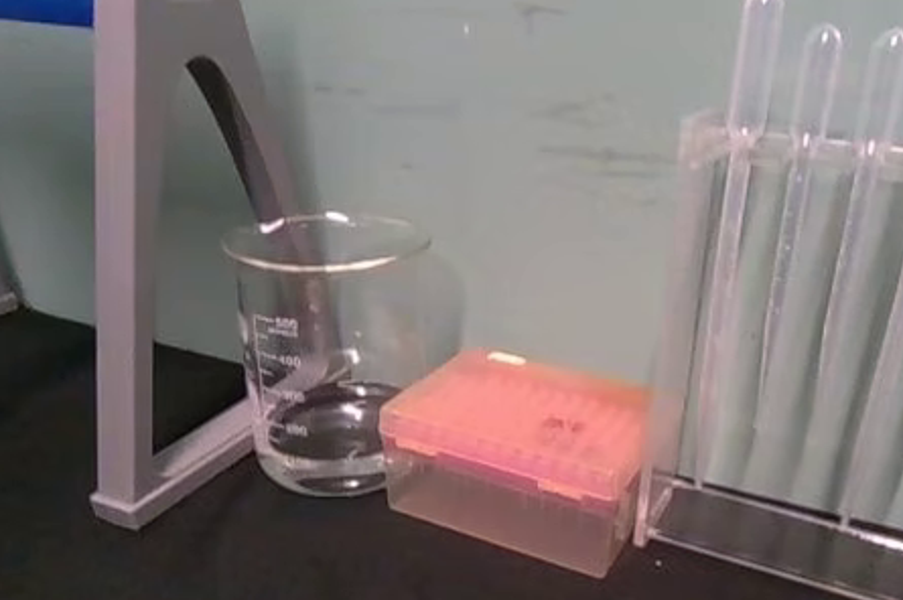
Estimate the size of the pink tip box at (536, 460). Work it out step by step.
Actual size ≈ 11.8 cm
Endpoints: (379, 420), (633, 486)
Size in pixels = √((633 − 379)² + (486 − 420)²) = 262 px
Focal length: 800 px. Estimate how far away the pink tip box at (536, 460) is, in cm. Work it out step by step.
Depth = focal length × actual size / size in pixels = 800 × 11.8 / 262 = 36.0 cm
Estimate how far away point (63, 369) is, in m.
0.492
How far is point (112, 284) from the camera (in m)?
0.332
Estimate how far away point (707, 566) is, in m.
0.357
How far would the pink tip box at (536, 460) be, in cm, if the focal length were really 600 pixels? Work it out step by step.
Depth = focal length × actual size / size in pixels = 600 × 11.8 / 262 = 27.0 cm
